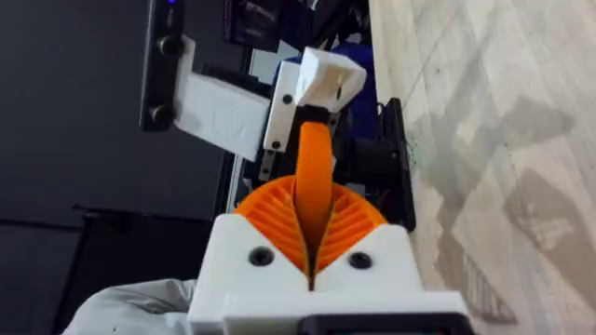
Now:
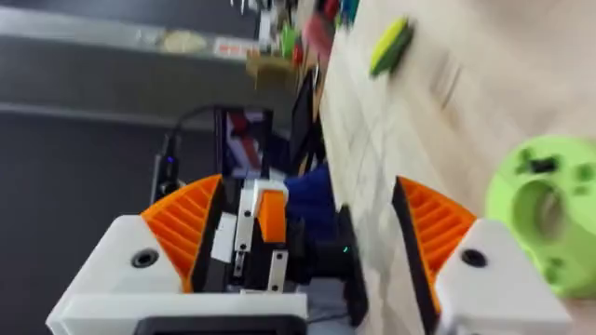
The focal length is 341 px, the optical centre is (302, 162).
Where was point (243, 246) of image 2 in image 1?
[276, 144]
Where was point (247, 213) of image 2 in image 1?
[286, 99]
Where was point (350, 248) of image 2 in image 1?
[398, 156]
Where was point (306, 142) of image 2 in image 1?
[339, 12]
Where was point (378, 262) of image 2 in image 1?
[444, 182]
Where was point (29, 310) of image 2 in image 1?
[33, 160]
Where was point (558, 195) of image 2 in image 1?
out of view
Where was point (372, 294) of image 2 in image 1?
[424, 216]
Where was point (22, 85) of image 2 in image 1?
out of view
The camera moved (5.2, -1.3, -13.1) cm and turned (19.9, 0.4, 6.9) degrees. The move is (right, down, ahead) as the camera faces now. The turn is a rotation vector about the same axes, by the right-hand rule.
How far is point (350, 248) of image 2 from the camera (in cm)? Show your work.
In image 1: (398, 156)
Lens distortion: small
Without the rotation = (398, 156) rotated by (-19.9, -0.4, -6.9) degrees = (406, 266)
Shift in x = 406 - 350 = 56 px
Pixels from centre = 406 - 302 = 104 px
Depth = (focal length * move right - pixels from centre * move ahead) / shift = (341 * 5.2 - 104 * (-13.1)) / 56 = (1773.2 - (-1362.4)) / 56 = 3135.6 / 56 = 56.0 cm
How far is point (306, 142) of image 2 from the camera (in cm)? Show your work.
In image 1: (339, 12)
Lens distortion: small
Without the rotation = (339, 12) rotated by (-19.9, -0.4, -6.9) degrees = (324, 136)
Shift in x = 324 - 306 = 18 px
Pixels from centre = 324 - 302 = 22 px
Depth = (focal length * move right - pixels from centre * move ahead) / shift = (341 * 5.2 - 22 * (-13.1)) / 18 = (1773.2 - (-288.2)) / 18 = 2061.4 / 18 = 114.5 cm
